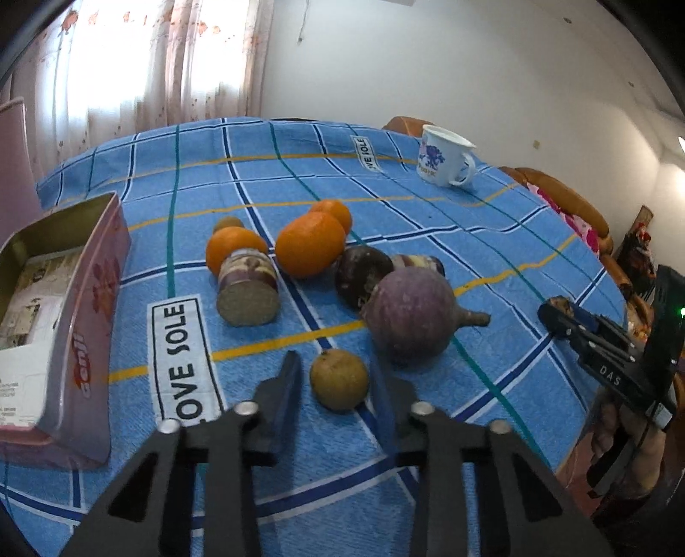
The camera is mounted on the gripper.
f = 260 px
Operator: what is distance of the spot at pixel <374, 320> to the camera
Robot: Roughly 0.121 m from the viewpoint.
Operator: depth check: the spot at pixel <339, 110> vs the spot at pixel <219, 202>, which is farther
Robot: The spot at pixel <339, 110>, it's more distant.
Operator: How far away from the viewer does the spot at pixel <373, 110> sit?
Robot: 1.961 m, roughly.
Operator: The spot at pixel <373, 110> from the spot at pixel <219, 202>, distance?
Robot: Close to 2.391 m.
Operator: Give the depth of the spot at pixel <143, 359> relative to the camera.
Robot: The camera is 0.108 m from the spot at pixel <143, 359>.
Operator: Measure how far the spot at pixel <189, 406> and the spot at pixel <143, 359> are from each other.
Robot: About 0.040 m.
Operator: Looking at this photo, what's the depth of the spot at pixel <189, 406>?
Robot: 0.098 m.
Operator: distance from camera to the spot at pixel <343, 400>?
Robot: Roughly 0.103 m.
